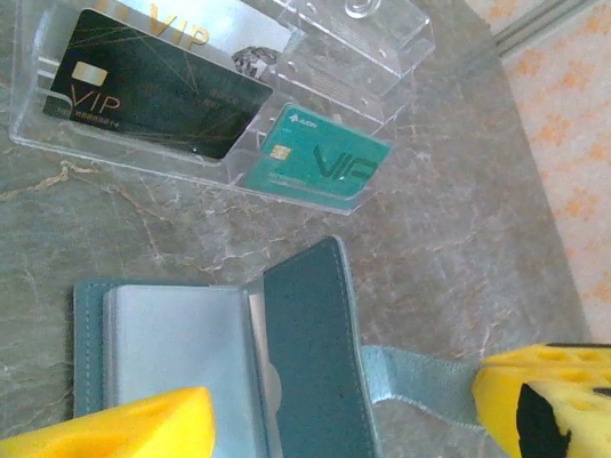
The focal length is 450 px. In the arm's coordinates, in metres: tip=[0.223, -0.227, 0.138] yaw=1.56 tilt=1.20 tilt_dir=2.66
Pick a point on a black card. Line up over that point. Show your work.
Black card: pixel (130, 82)
Going straight down, the gripper lands at: (113, 448)
Gap right in the picture ≈ -0.043 m (as if seen from straight overhead; perspective puts the point's pixel right of the landing spot)
Gap up in the picture ≈ 0.138 m
Picture right, in the arm's axes = (cos(yaw), sin(yaw)) = (cos(1.56), sin(1.56)) = (0.011, 1.000)
Picture up, in the arm's axes = (-sin(yaw), cos(yaw)) = (-1.000, 0.011)
Move = gap right * picture right + gap up * picture up = -0.043 * (0.011, 1.000) + 0.138 * (-1.000, 0.011) = (-0.138, -0.041) m
Goal = tip + move = (0.223, -0.227) + (-0.138, -0.041) = (0.085, -0.268) m
Distance to move = sqrt((-0.138)^2 + (-0.041)^2) = 0.144 m
Lined up already (within 0.02 m)? 0.144 >= 0.02, so no
